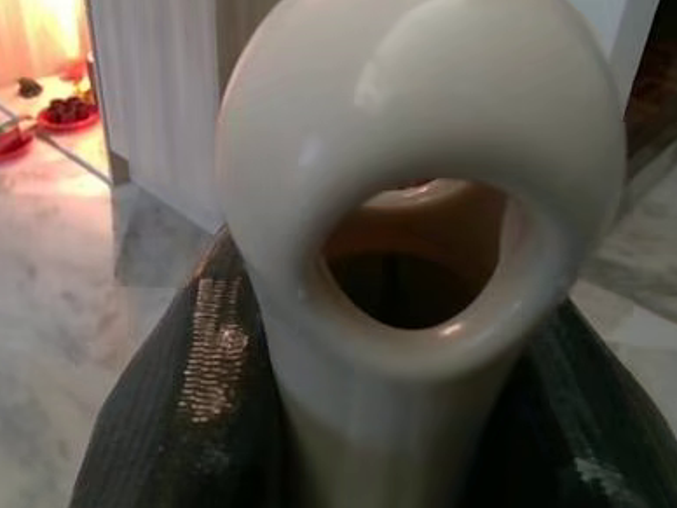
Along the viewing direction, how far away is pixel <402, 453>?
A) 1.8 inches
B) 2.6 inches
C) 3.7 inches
B
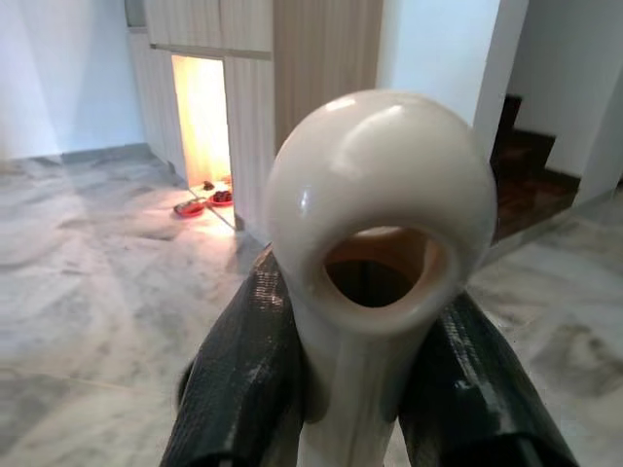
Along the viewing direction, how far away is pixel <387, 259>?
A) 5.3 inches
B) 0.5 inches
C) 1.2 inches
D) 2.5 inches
D
